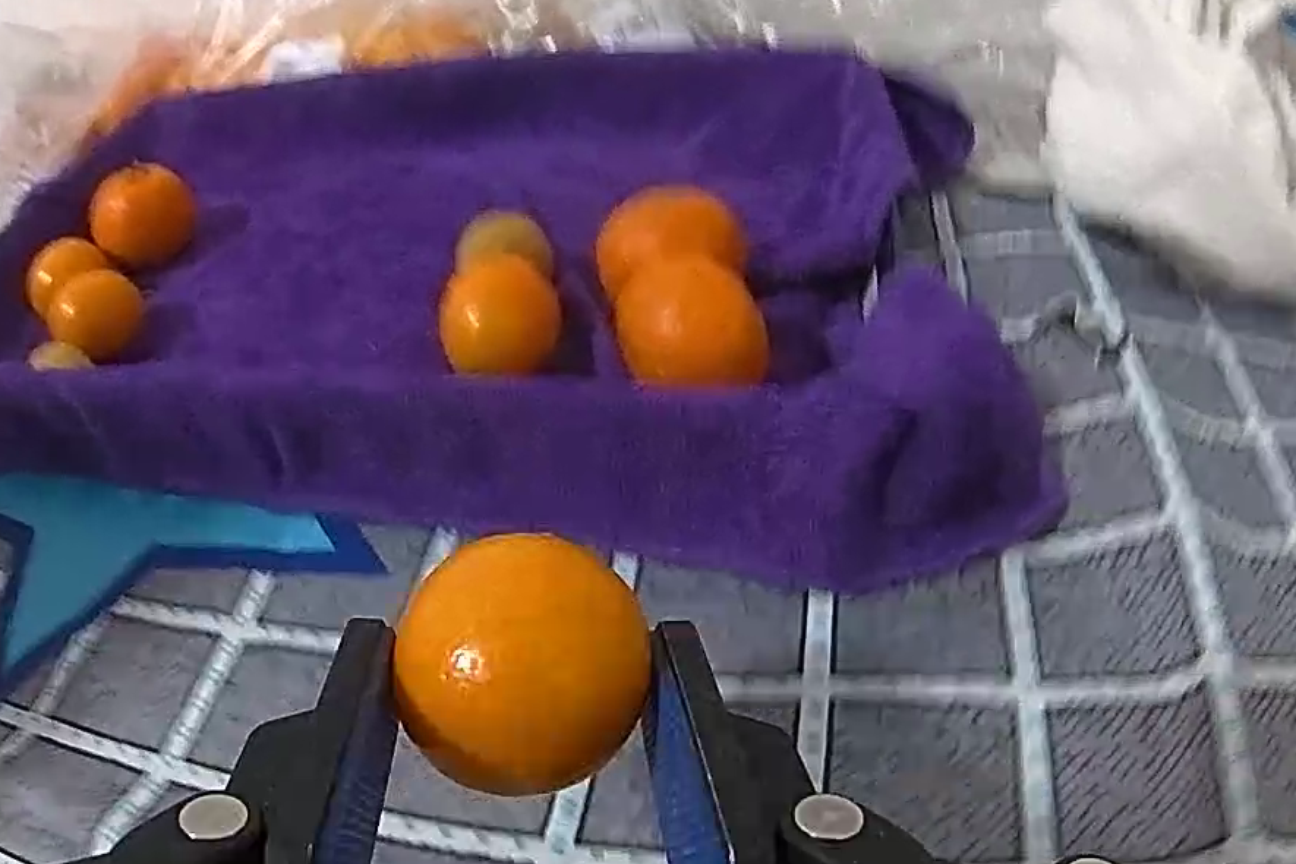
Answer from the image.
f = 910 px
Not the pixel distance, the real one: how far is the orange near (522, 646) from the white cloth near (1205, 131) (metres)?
0.244 metres
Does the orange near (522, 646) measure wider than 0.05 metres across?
no
